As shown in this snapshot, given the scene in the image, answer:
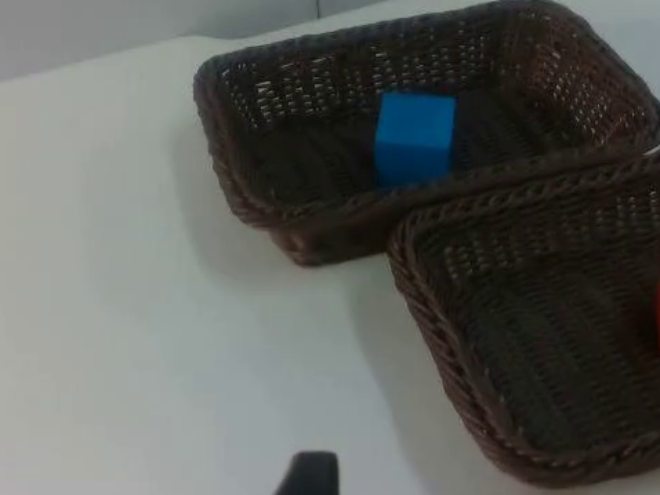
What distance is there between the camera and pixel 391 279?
1.815ft

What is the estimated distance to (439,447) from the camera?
463 millimetres

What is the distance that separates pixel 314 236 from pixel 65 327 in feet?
0.55

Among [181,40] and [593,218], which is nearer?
[593,218]

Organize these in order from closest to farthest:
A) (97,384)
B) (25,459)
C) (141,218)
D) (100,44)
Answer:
(25,459) < (97,384) < (141,218) < (100,44)

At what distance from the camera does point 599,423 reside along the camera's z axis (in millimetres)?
455

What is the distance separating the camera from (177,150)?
65.9cm

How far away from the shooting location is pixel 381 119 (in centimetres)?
56.3

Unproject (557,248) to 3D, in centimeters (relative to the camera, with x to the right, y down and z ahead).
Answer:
(14.4, 0.1, 53.5)

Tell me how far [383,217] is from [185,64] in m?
0.31

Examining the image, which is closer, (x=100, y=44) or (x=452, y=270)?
(x=452, y=270)

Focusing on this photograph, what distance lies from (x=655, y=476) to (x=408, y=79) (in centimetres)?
34.8

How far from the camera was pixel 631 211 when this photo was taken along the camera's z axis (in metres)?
0.54

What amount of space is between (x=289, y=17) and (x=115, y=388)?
17.35 inches

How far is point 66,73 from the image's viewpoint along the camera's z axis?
74.1 centimetres

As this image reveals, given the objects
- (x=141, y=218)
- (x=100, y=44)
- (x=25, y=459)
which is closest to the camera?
(x=25, y=459)

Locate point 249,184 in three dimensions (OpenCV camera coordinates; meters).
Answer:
(-0.050, -0.039, 0.528)

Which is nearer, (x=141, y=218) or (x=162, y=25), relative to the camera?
(x=141, y=218)

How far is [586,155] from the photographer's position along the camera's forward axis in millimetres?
529

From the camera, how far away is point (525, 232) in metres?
0.53

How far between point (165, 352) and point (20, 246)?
0.15 meters

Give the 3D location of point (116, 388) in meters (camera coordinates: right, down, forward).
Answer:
(-0.126, 0.083, 0.502)

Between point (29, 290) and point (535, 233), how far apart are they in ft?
1.07
